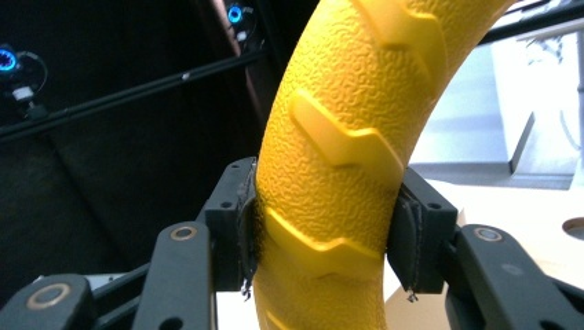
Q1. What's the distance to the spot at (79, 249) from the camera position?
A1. About 109.2 centimeters

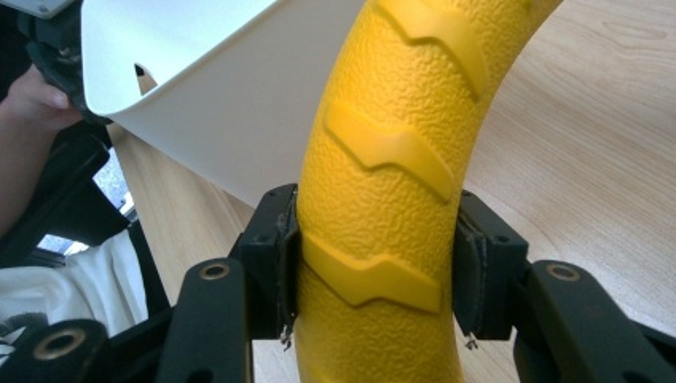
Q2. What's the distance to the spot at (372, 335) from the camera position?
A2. About 6.7 centimeters

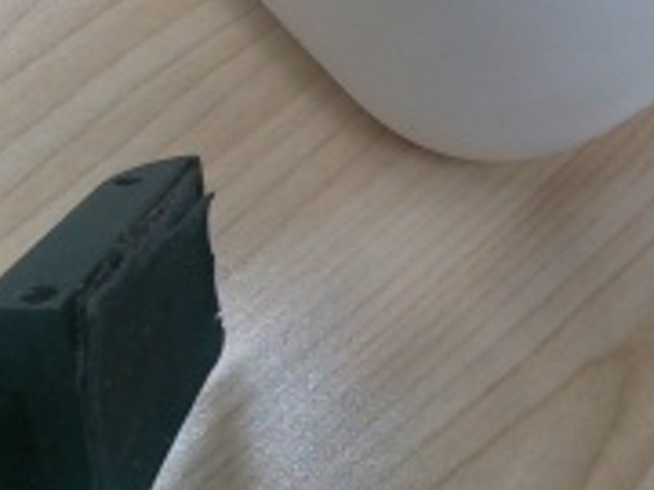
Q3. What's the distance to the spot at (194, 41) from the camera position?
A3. About 16.1 centimeters

